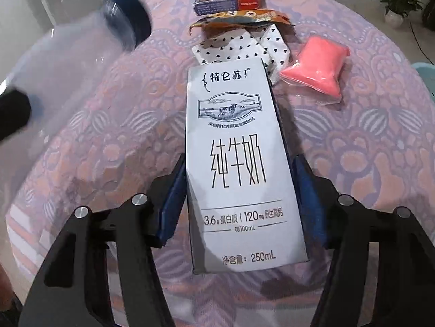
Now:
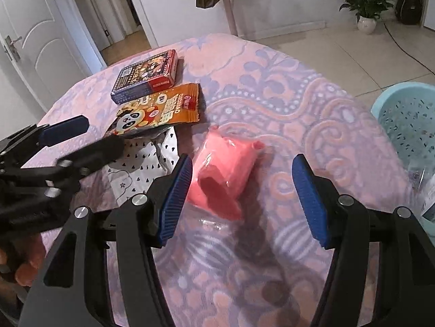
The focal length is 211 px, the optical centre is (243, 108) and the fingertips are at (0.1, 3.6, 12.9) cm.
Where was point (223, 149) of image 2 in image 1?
[326, 46]
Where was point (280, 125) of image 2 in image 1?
[354, 49]
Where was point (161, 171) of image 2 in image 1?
[262, 58]
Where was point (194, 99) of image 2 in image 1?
[285, 16]
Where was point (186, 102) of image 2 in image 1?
[281, 15]
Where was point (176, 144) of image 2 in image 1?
[280, 36]
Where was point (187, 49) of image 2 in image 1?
out of view
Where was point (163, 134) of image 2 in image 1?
[263, 29]
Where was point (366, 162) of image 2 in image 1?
[411, 88]
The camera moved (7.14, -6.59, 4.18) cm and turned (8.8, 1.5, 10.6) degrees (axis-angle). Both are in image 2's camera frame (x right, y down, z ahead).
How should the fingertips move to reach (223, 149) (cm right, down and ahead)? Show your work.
Same point in image 1: (326, 46)
Lens distortion: too large to triangulate
Estimated depth ~ 13.5 cm
Right of the camera = (x - centre x) * depth / focal length = (223 - 243) * 13.5 / 211 = -1.3 cm
Down from the camera = (y - centre y) * depth / focal length = (149 - 108) * 13.5 / 211 = 2.6 cm
From the fingertips = (right, down, depth) - fingertips = (-1.3, 2.6, 13.5) - (0.1, 3.6, 12.9) = (-1.4, -1.0, 0.6) cm
Would closing now pinch that exact spot? maybe
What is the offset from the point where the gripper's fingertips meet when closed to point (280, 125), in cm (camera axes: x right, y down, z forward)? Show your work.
Same point in image 1: (354, 49)
Lens distortion: too large to triangulate
Estimated depth ~ 16.7 cm
Right of the camera = (x - centre x) * depth / focal length = (280 - 243) * 16.7 / 211 = 2.9 cm
Down from the camera = (y - centre y) * depth / focal length = (125 - 108) * 16.7 / 211 = 1.3 cm
From the fingertips = (right, down, depth) - fingertips = (2.9, 1.3, 16.7) - (0.1, 3.6, 12.9) = (2.8, -2.3, 3.8) cm
Would closing now pinch that exact spot? no
